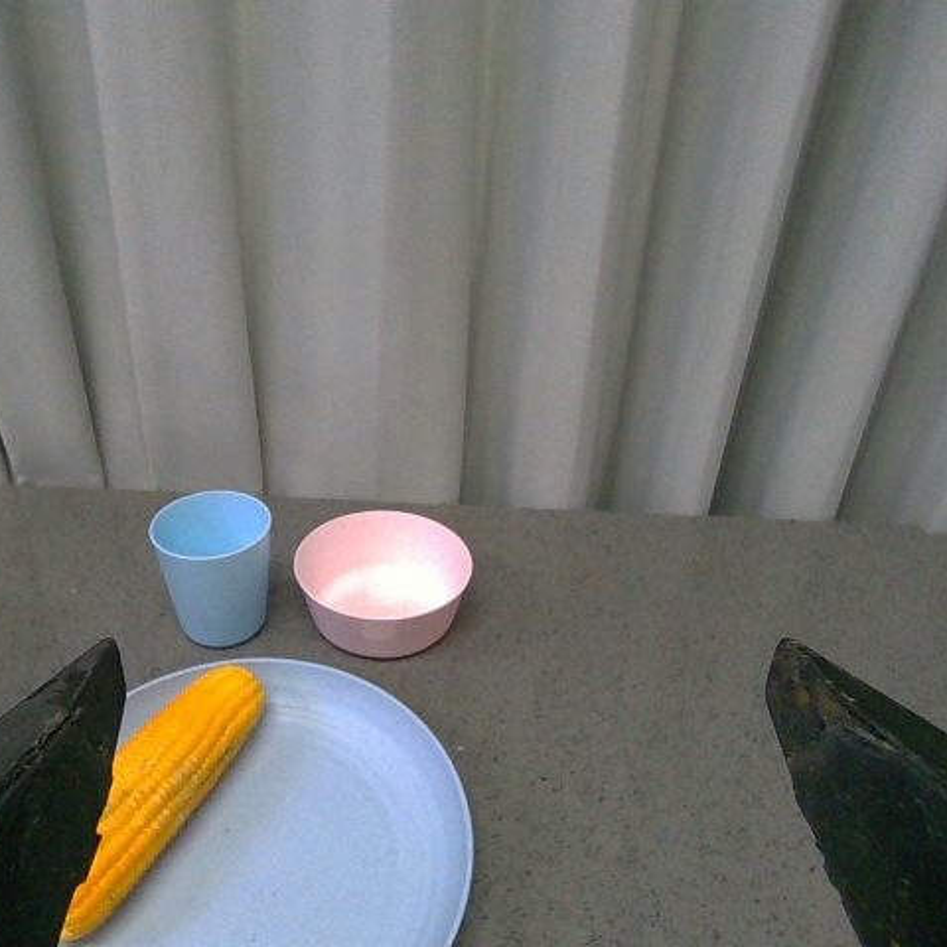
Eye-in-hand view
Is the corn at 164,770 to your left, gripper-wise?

yep

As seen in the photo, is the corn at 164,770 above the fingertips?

Nope.

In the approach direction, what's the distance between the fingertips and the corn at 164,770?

That'd be 184 millimeters.

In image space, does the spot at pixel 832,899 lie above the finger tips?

Nope.

